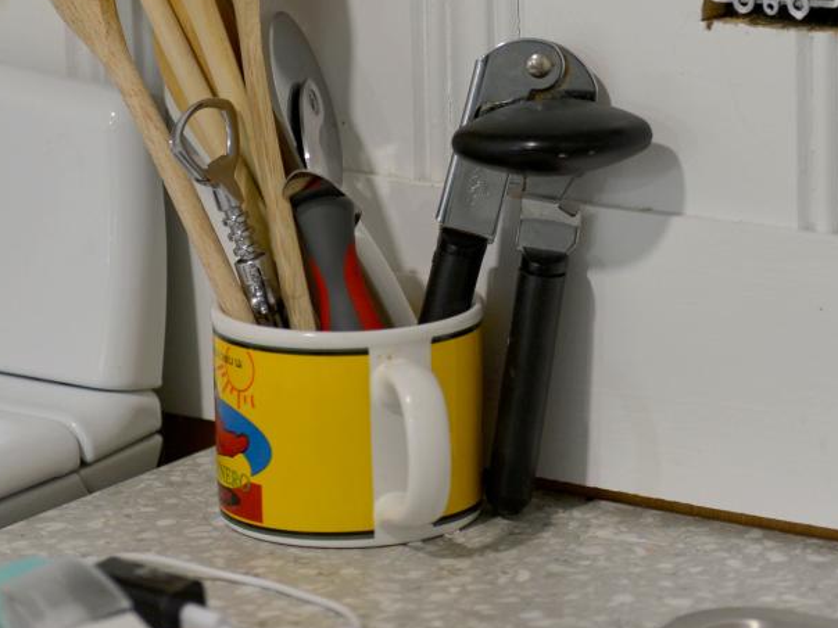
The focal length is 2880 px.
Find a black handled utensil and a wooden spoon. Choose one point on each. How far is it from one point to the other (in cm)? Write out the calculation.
Black handled utensil: at (544, 155), depth ≈ 110.1 cm
Wooden spoon: at (254, 40), depth ≈ 118.4 cm
Gap across the image ≈ 12.1 cm
Depth gap = 118.4 - 110.1 = 8.3 cm
Total distance = √(gap across the image² + depth gap²) = √(12.1² + 8.3²) = 14.7 cm
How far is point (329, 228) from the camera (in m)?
1.149
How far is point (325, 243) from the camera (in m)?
1.150
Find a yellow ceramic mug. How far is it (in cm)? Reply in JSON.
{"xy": [347, 430], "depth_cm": 112.8}
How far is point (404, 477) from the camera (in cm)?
113.6
